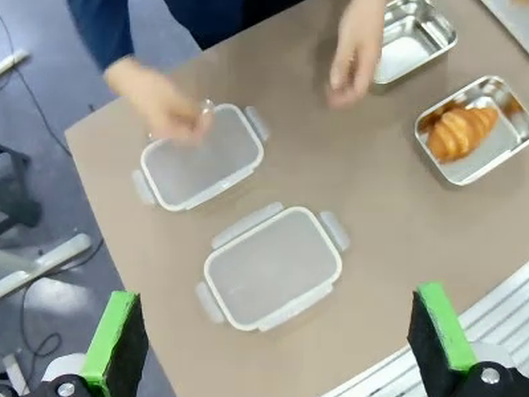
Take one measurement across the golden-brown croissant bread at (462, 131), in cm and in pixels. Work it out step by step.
Actual span ~ 7.3 cm
Opposite edges: (443, 114), (478, 145)
Span in the image = sqrt((478 - 443)**2 + (145 - 114)**2) = 47 px
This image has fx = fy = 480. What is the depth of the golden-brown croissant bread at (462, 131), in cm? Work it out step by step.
Distance from the camera = focal length * actual span / span in the image = 480 * 7.3 / 47 = 74.6 cm
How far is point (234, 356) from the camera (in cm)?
66.0
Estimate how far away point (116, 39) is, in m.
0.652
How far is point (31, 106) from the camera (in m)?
1.892
